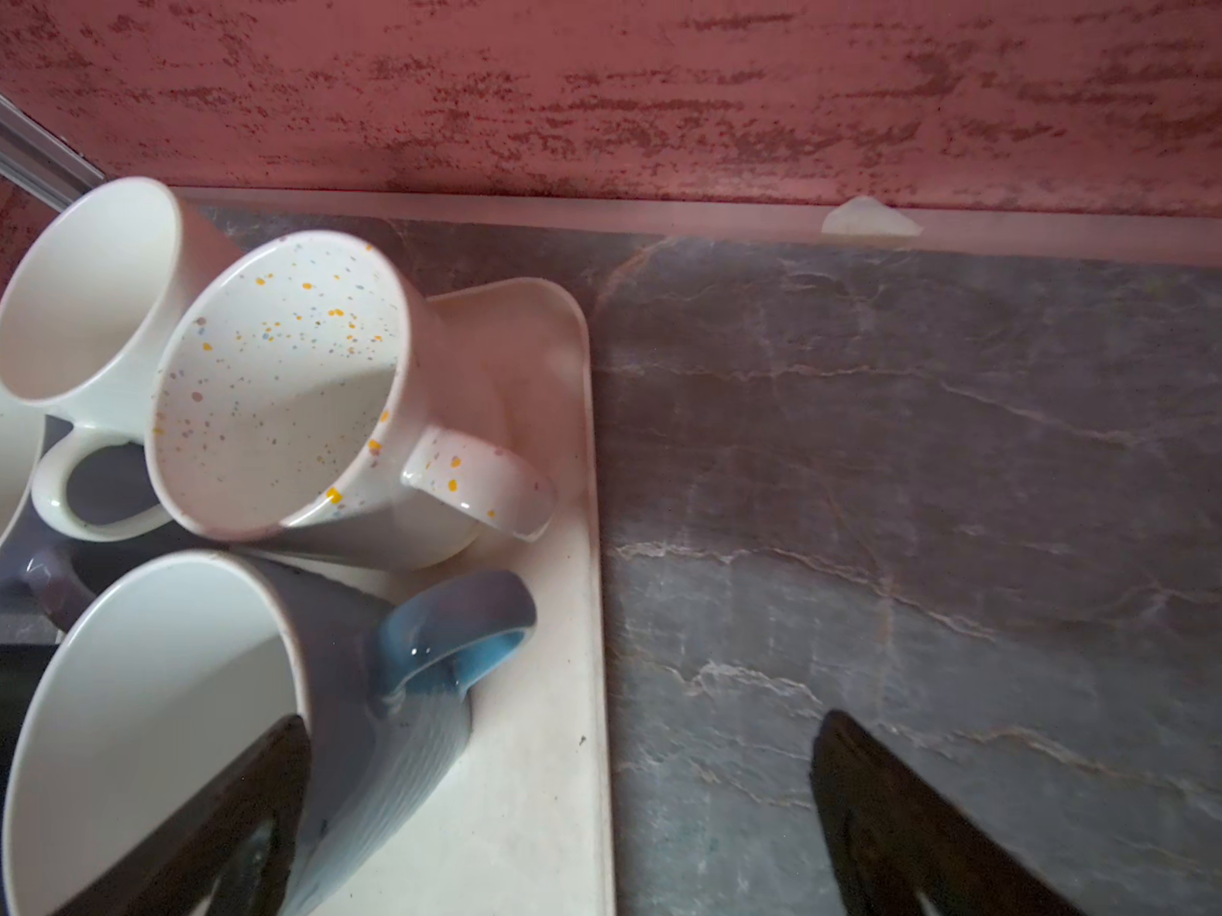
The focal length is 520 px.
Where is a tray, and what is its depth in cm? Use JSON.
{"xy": [498, 856], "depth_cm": 17.7}
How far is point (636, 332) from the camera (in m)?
0.227
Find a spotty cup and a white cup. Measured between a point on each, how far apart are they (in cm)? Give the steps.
Spotty cup: at (327, 337), depth ≈ 18.4 cm
White cup: at (121, 262), depth ≈ 18.8 cm
Gap across the image ≈ 8.1 cm
Depth gap = 18.8 - 18.4 = 0.4 cm
Distance = √(gap across the image² + depth gap²) = √(8.1² + 0.4²) = 8.1 cm
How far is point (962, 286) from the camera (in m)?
0.192
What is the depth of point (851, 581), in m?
0.174
